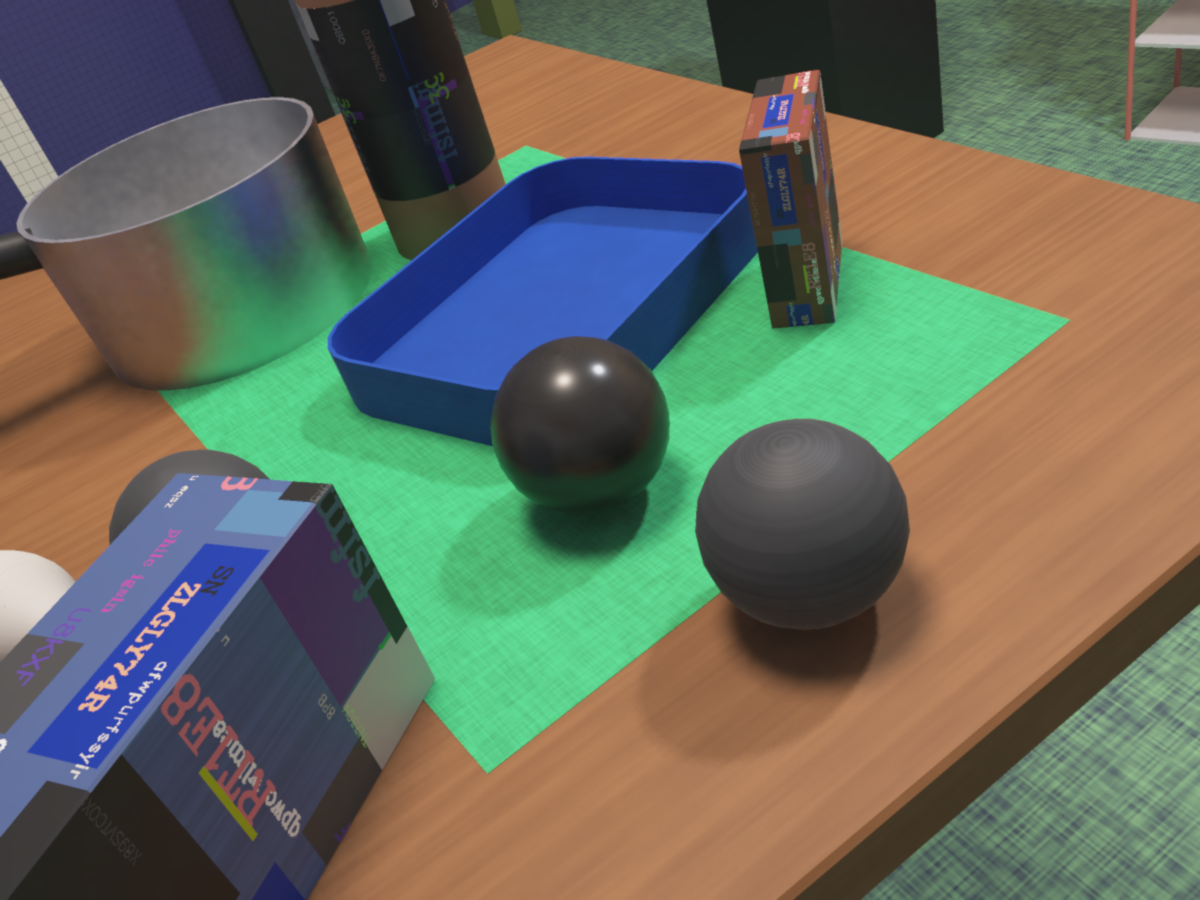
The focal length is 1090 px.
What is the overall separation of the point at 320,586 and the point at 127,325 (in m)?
0.319

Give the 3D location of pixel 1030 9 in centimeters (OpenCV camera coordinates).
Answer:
(104.2, -106.6, 262.7)

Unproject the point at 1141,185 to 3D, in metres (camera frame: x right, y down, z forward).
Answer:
(0.943, -0.461, 1.890)

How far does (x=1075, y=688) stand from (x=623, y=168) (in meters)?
0.383

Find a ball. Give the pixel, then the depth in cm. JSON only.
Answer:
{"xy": [580, 425], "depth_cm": 38.1}

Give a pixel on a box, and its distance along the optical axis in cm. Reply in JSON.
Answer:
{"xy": [793, 199], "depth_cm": 45.2}

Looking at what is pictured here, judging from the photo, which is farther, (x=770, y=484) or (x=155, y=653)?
(x=770, y=484)

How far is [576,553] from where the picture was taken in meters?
0.411

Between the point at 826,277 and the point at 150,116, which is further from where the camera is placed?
the point at 150,116

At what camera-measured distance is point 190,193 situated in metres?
0.691

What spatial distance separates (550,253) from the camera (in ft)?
1.983

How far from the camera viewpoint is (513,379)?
397mm

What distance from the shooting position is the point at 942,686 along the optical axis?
324mm

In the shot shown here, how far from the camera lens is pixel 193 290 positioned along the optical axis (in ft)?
1.831

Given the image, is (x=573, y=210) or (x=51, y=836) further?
(x=573, y=210)

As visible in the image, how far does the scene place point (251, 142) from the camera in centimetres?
67.6

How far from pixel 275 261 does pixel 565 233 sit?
0.160m

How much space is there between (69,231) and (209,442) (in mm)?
194

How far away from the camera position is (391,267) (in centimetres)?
65.0
